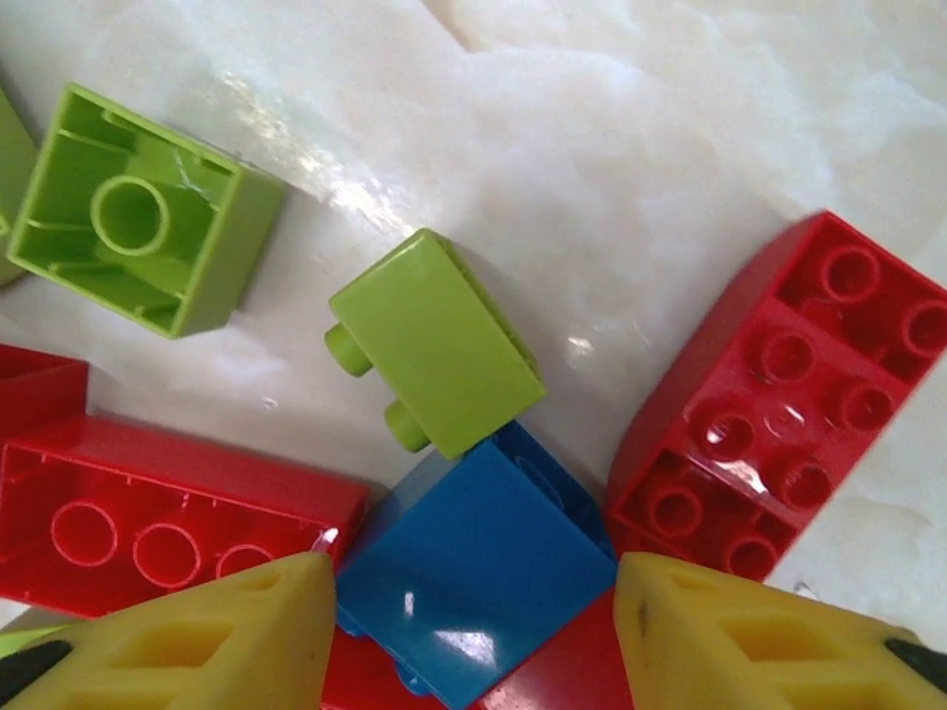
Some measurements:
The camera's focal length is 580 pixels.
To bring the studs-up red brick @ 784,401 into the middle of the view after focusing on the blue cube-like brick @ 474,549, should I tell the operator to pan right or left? Right.
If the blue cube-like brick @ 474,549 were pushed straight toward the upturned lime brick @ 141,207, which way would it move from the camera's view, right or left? Left.
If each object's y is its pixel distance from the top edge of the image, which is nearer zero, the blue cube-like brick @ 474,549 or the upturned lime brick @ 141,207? The upturned lime brick.
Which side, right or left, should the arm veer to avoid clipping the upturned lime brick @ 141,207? Right.
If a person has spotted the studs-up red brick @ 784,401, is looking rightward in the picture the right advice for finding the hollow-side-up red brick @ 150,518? No.
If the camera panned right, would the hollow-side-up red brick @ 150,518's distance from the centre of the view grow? Yes.
